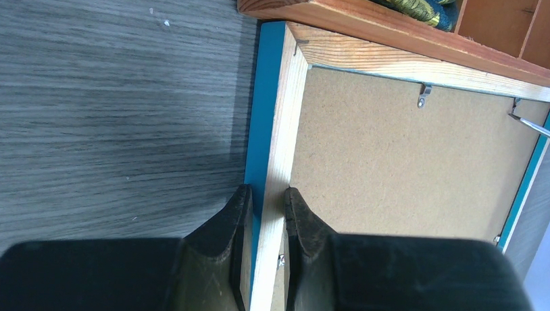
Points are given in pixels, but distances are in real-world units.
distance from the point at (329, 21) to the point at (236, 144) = 67 mm
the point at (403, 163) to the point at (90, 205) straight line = 194 mm
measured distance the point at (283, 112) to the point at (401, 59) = 79 mm
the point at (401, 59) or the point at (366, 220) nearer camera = the point at (401, 59)
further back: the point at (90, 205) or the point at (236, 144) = the point at (236, 144)
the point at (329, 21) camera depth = 111 mm
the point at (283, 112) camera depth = 132 mm
